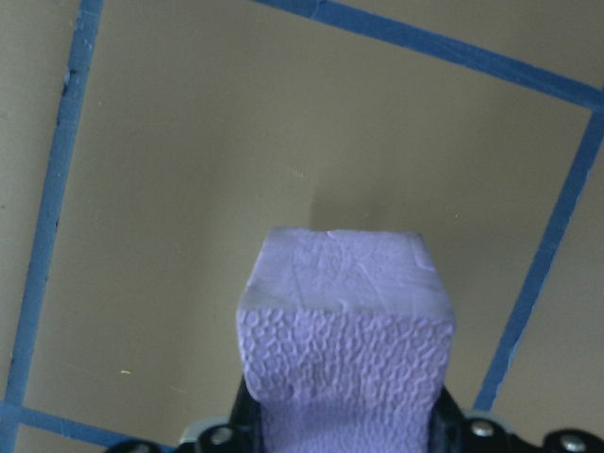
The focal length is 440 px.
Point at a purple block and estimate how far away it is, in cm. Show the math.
Position in the image: (346, 321)
Opposite edges: (239, 340), (450, 340)
Size in the image = 450 - 239 = 211 px
Physical size ≈ 5.9 cm
Depth = focal length * physical size / size in the image = 440 * 5.9 / 211 = 12.3 cm
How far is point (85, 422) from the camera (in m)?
0.234
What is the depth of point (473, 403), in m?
0.233
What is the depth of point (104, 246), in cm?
21.5
